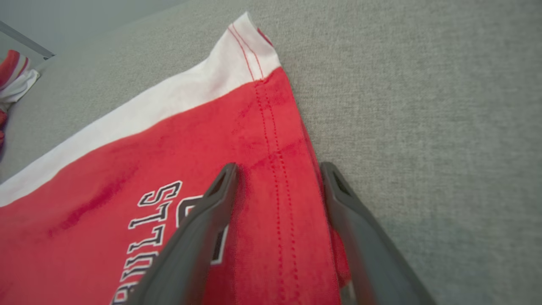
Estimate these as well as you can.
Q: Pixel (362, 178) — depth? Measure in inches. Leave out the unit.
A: 3.4
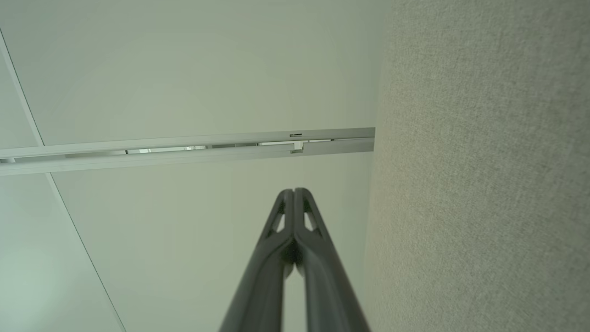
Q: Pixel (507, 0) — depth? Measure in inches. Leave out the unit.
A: 5.5
